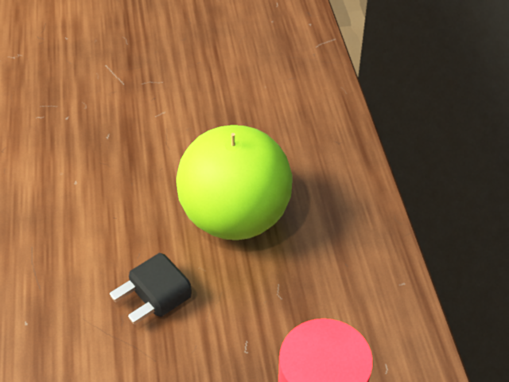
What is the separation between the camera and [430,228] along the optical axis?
1.545 metres

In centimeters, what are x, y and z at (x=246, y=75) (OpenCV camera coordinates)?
(-0.7, -9.8, 70.8)

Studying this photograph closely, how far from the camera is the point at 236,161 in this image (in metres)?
0.544

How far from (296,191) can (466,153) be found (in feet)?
2.488

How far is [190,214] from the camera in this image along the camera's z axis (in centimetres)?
56.4

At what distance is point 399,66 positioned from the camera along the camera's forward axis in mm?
1609

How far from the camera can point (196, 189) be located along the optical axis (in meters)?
0.548

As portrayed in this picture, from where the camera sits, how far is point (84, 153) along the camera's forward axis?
0.648m

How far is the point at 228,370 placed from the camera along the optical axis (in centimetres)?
52.5

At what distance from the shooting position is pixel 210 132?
56.8 cm

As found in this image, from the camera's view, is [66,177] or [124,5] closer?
[66,177]

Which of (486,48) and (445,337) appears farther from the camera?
(486,48)

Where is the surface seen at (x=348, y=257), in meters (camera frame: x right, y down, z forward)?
(0.066, 0.046, 0.582)

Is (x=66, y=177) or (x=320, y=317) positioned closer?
(x=320, y=317)

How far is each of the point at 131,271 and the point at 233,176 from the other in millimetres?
93

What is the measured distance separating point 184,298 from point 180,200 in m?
0.067

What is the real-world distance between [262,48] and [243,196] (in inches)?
8.99
